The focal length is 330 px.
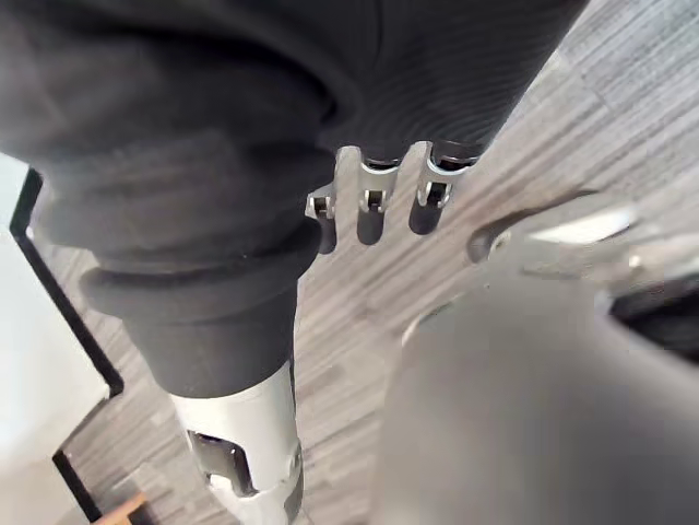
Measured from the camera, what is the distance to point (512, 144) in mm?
446

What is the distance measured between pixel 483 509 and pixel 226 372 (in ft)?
0.474

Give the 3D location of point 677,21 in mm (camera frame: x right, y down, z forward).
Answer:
(385, -288, 355)

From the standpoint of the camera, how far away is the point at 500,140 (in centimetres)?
45.0

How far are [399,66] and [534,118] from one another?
467 millimetres

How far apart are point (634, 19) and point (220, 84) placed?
558 millimetres

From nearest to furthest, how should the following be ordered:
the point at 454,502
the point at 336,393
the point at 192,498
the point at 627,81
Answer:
the point at 454,502
the point at 627,81
the point at 336,393
the point at 192,498

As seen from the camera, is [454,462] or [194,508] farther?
[194,508]

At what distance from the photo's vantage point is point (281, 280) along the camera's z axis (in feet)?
0.201

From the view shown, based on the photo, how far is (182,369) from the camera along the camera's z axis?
0.061m

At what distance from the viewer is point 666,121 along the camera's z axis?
0.381 m

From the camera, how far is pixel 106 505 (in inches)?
44.69

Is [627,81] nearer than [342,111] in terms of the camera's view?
No

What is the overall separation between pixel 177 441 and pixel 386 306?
725mm

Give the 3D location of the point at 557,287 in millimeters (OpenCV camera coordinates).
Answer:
(141, 9, 214)

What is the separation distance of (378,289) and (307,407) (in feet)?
1.017

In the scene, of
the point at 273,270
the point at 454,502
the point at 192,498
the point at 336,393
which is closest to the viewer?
the point at 273,270

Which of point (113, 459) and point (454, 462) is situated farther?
point (113, 459)

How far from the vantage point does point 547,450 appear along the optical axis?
0.148 metres

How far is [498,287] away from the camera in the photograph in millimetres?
196

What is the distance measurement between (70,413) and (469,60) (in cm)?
114.6

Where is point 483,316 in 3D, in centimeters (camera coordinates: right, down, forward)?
(8.5, 2.6, 19.6)

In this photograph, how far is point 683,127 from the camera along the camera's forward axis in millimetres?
376
